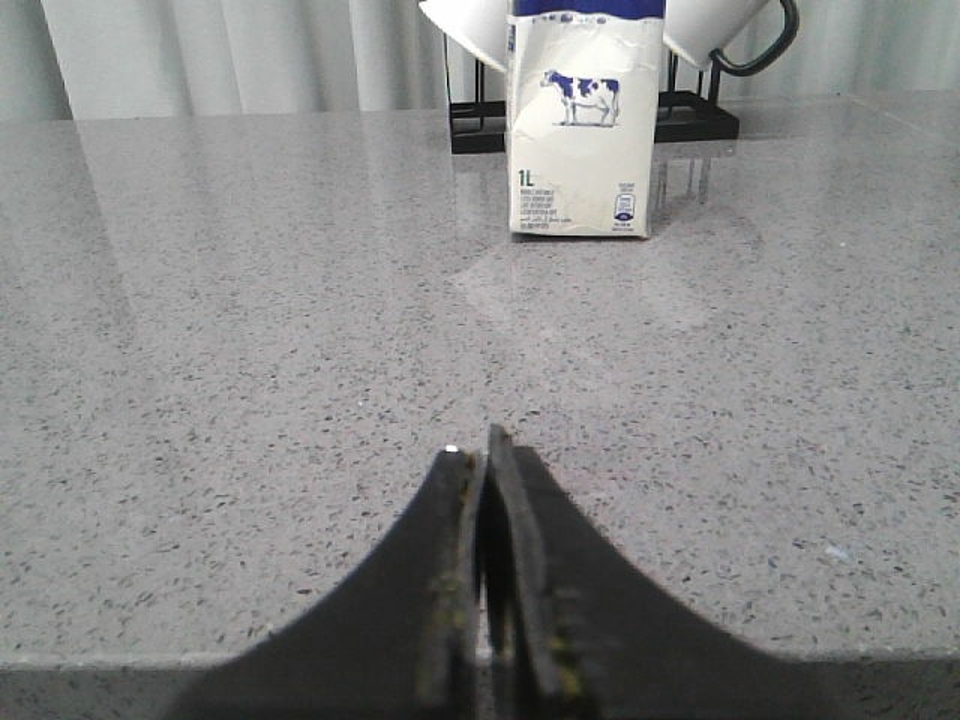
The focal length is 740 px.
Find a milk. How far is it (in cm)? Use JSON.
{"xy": [581, 129], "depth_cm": 36.6}
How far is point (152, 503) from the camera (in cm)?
22.2
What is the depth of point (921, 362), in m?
0.277
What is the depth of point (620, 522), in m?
0.207
